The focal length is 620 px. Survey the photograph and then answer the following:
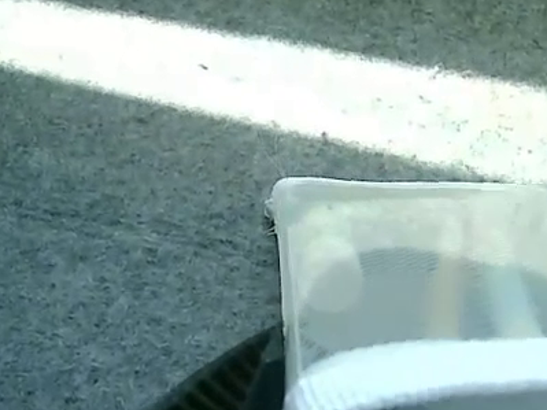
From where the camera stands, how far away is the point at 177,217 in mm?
293

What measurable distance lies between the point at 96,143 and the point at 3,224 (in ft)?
0.186

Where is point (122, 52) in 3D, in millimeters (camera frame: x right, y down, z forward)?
(-76, -76, 324)

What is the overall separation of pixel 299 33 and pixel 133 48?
0.084 meters

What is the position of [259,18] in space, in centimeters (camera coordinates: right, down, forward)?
(-0.7, -9.6, 32.8)

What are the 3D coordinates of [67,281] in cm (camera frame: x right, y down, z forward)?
(-9.3, 3.5, 28.4)

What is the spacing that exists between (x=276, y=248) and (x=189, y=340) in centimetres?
5.7

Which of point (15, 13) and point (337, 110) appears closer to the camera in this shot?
point (337, 110)

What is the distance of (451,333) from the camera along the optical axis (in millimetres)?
254

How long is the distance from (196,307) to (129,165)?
7.8cm

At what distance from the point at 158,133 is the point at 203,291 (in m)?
0.082

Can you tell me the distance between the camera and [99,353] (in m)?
0.272

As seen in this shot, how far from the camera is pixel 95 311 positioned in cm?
27.9

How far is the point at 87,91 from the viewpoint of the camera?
31.8 cm

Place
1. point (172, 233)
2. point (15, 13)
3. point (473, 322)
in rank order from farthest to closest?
point (15, 13) → point (172, 233) → point (473, 322)

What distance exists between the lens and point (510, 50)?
1.041ft

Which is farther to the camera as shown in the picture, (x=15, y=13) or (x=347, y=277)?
(x=15, y=13)

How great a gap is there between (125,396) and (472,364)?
0.640ft

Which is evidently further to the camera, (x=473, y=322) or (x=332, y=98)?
(x=332, y=98)

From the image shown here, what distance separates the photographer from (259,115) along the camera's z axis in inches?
12.19

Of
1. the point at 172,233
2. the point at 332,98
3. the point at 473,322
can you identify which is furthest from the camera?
the point at 332,98

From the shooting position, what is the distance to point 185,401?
107 millimetres

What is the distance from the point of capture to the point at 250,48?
0.323m
